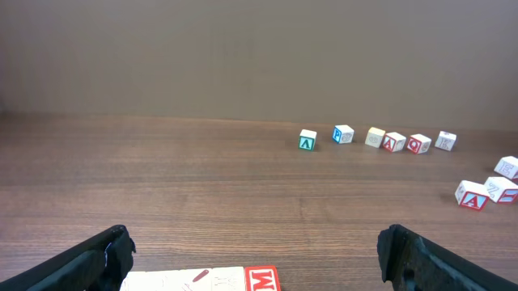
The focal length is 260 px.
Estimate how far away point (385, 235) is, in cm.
9.7
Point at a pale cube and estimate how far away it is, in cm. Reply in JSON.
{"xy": [447, 138], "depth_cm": 54.4}
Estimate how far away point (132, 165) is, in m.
0.43
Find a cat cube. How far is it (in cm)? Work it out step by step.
Position in the image: (344, 132)
Endpoints: (333, 132), (352, 136)
Apparent span = √((352 − 333)² + (136 − 132)²) = 19 px
Actual span ≈ 3.9 cm
Depth = focal length × actual span / apparent span = 260 × 3.9 / 19 = 53.4 cm
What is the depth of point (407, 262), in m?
0.08
